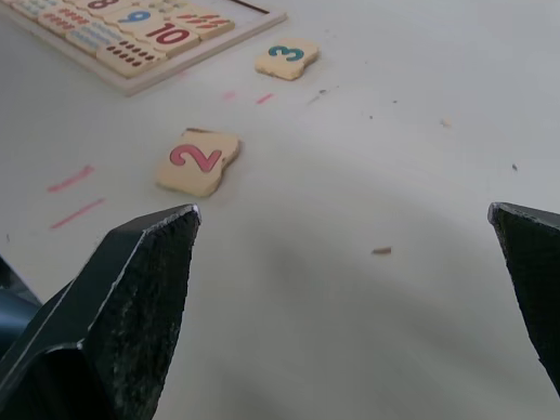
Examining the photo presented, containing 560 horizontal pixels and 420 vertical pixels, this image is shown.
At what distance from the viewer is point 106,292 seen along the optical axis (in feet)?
0.21

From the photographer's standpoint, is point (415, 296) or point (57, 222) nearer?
point (415, 296)

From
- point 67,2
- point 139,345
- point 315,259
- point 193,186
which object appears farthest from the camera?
point 67,2

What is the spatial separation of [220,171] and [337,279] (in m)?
0.07

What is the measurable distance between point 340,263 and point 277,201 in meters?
0.04

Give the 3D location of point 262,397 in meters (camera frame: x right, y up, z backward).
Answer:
(-0.005, -0.053, -0.121)

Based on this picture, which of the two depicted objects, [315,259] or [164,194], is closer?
[315,259]

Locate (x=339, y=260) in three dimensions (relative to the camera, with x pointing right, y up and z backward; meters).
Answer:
(0.021, -0.018, -0.151)

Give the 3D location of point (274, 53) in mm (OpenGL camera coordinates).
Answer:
(-3, 92, -246)

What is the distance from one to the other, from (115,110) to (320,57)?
12.0 cm

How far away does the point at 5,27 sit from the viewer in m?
0.28

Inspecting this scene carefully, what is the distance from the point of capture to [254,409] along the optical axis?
0.389 ft

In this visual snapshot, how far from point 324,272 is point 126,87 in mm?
154

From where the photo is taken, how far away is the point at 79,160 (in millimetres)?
192

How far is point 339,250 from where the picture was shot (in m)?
0.15

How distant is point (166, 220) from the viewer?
8.7 centimetres

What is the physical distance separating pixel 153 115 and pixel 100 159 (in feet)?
0.12

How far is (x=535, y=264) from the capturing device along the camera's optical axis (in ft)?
0.27

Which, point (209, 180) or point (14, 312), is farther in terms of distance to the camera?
point (14, 312)

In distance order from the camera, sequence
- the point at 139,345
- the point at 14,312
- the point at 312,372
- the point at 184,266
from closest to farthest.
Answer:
the point at 139,345, the point at 184,266, the point at 312,372, the point at 14,312

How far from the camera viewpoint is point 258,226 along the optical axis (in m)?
0.16

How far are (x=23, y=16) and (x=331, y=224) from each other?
0.27 meters

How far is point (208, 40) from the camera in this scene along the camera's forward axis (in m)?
0.26
